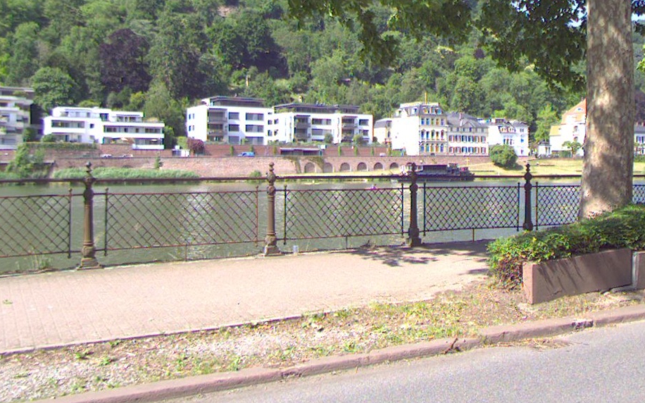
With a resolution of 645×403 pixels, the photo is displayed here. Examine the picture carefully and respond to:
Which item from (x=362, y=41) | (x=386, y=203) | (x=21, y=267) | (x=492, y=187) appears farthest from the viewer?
(x=492, y=187)

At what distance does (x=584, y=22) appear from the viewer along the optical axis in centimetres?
866

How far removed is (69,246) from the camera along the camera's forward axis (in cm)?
900

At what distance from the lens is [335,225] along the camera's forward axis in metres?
10.7

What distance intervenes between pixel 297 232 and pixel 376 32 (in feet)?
10.1

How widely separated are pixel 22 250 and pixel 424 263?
5.03 meters

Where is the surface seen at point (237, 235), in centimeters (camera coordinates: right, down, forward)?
(-119, 46, 1004)

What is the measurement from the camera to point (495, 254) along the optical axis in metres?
7.39

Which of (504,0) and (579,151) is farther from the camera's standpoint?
(504,0)

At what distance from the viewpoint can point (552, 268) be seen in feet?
23.7

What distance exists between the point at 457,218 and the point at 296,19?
4298mm

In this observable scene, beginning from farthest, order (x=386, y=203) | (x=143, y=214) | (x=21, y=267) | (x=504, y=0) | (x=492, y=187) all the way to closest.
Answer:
(x=504, y=0) → (x=492, y=187) → (x=386, y=203) → (x=143, y=214) → (x=21, y=267)

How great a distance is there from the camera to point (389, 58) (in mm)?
9759

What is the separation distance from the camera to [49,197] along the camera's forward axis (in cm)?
894

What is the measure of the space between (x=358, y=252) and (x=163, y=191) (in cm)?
282

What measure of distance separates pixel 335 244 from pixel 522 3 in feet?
29.5

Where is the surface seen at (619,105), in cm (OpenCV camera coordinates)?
(382, -118, 861)

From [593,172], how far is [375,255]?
3.16 metres

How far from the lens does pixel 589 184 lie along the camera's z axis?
8.75 meters

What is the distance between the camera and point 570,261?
7.33 metres

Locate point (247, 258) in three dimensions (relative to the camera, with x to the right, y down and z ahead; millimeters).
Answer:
(-984, 727, 9415)

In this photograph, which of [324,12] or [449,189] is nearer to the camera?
[324,12]

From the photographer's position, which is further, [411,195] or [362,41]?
[411,195]
